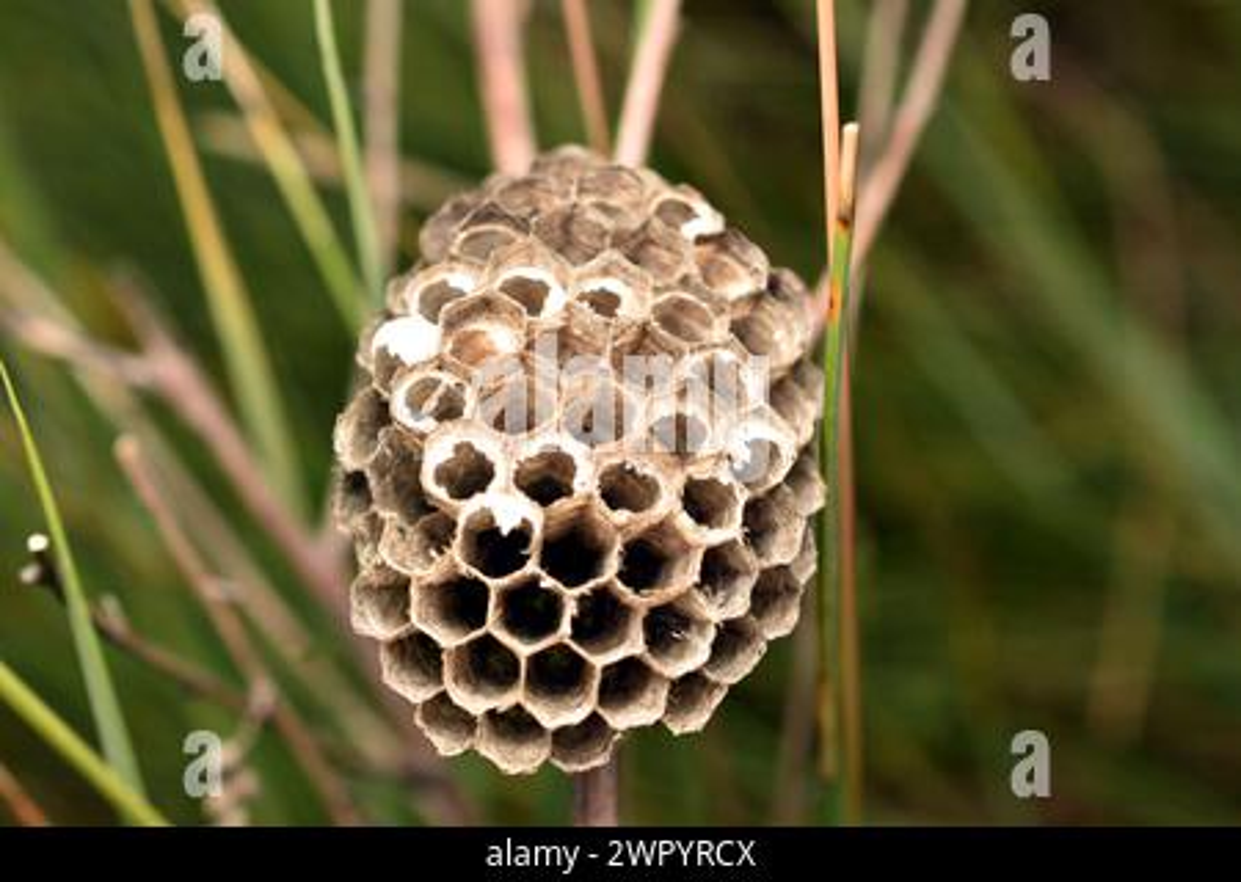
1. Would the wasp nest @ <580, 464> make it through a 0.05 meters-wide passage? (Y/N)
Y
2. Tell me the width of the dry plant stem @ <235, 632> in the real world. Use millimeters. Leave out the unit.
2
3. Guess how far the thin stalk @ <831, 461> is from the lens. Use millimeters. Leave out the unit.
190
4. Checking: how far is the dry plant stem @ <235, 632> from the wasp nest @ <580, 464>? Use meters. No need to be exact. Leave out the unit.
0.06
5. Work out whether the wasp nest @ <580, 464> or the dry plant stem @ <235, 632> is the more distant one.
dry plant stem
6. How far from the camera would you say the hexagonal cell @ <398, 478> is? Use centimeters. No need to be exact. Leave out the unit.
19
